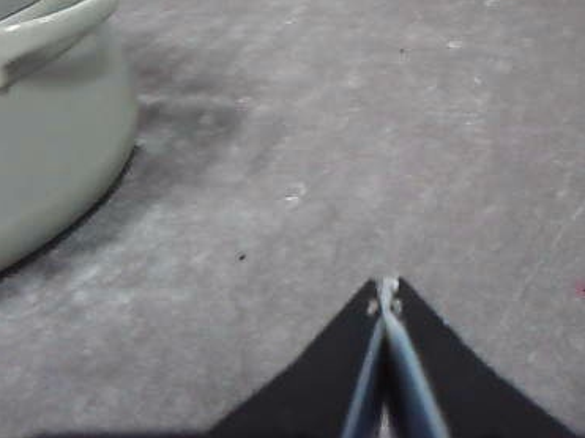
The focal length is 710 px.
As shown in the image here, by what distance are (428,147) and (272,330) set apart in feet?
0.497

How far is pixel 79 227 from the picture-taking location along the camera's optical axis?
0.395 m

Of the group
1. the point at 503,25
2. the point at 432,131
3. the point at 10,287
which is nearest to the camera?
the point at 10,287

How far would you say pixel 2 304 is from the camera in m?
0.355

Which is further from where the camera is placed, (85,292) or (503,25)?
(503,25)

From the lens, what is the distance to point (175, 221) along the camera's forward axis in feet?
1.259

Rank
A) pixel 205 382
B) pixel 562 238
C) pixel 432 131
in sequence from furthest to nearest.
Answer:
pixel 432 131, pixel 562 238, pixel 205 382

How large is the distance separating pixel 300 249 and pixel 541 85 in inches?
7.86

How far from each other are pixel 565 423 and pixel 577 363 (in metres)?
0.027

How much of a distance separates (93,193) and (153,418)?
137 millimetres

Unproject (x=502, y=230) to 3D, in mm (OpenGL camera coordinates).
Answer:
(99, -6, -328)

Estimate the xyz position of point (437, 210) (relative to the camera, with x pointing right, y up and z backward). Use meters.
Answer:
(0.072, 0.004, -0.350)

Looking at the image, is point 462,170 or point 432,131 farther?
point 432,131

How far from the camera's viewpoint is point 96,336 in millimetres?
326

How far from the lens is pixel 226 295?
1.085 feet

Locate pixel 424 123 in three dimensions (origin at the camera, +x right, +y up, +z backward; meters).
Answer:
(0.079, 0.057, -0.418)

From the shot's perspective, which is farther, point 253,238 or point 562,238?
point 253,238

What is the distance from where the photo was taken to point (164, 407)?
0.286 metres

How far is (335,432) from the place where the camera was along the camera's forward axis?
0.082 metres

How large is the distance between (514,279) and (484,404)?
228 mm

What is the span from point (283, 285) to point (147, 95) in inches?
9.52

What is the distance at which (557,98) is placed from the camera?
0.413 metres

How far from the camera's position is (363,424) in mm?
103
